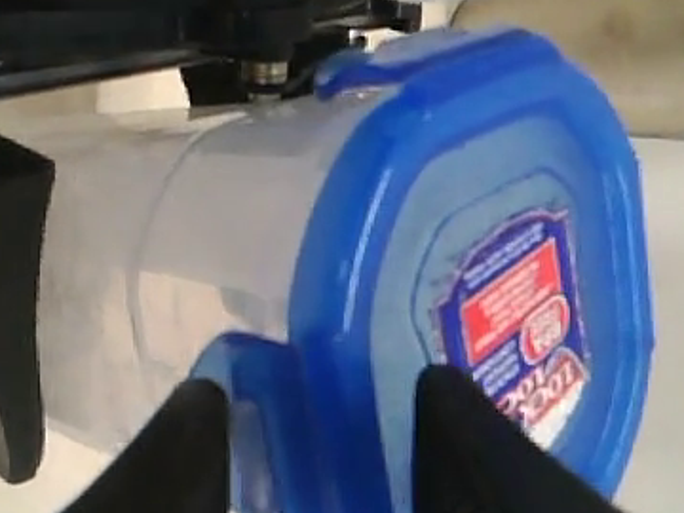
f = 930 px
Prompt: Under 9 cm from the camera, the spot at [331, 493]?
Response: No

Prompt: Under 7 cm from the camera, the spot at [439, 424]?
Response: No

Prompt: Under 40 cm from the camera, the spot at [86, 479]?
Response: Yes

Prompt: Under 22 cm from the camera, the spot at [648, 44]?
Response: No

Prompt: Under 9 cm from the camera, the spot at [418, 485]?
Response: No

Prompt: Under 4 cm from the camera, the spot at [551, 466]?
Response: No

